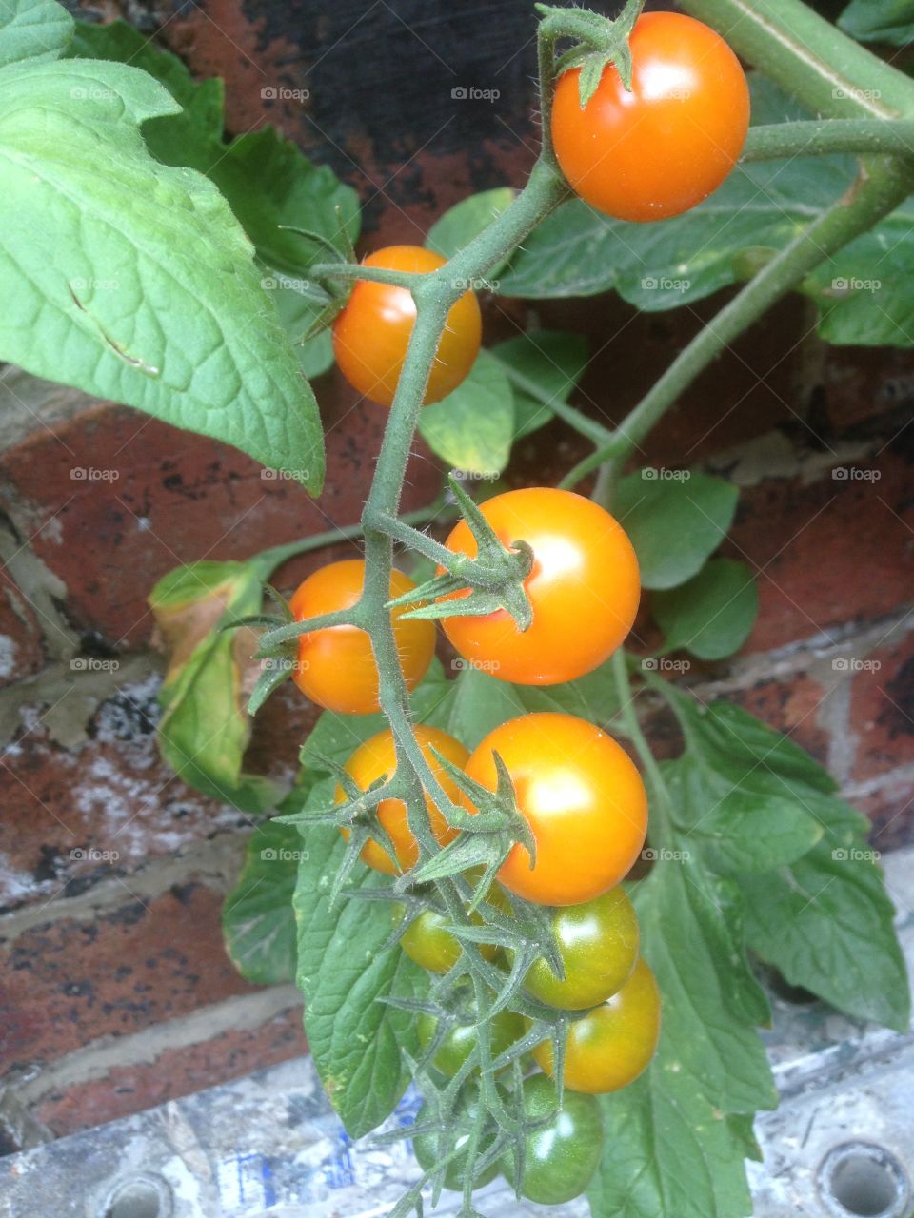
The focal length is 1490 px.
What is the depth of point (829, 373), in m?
0.324
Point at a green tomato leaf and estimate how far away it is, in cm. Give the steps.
Location: (352, 988)
Edges: (316, 791), (374, 1127)
Apparent size = √((374 - 316)² + (1127 - 791)²) = 341 px
Physical size ≈ 5.9 cm
Depth = focal length × physical size / apparent size = 1490 × 5.9 / 341 = 25.8 cm
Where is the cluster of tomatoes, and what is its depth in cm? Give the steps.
Location: (565, 636)
Edges: (479, 1182), (649, 13)
Apparent size = √((649 - 479)² + (1182 - 13)²) = 1181 px
Physical size ≈ 16.7 cm
Depth = focal length × physical size / apparent size = 1490 × 16.7 / 1181 = 21.1 cm
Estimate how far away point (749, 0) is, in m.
0.241
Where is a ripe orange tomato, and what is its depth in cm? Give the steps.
Location: (655, 122)
Edges: (586, 203), (725, 44)
Apparent size = √((725 - 586)² + (203 - 44)²) = 211 px
Physical size ≈ 2.8 cm
Depth = focal length × physical size / apparent size = 1490 × 2.8 / 211 = 19.8 cm
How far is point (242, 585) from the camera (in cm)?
29.5
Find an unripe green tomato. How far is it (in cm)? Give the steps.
Location: (557, 1144)
Edges: (548, 1205), (566, 1091)
Apparent size = √((566 - 548)² + (1205 - 1091)²) = 115 px
Physical size ≈ 1.9 cm
Depth = focal length × physical size / apparent size = 1490 × 1.9 / 115 = 24.6 cm
